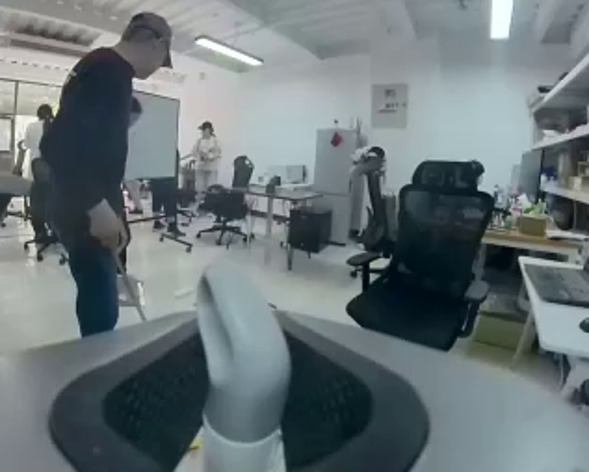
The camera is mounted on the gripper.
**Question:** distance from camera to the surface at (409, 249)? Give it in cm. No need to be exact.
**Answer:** 160 cm

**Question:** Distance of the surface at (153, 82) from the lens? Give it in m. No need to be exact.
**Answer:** 4.67 m

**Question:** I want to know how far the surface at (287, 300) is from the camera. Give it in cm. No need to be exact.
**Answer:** 230 cm

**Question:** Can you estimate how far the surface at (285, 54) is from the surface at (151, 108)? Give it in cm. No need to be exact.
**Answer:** 281 cm

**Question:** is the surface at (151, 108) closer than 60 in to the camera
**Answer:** No

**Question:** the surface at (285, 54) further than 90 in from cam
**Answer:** Yes

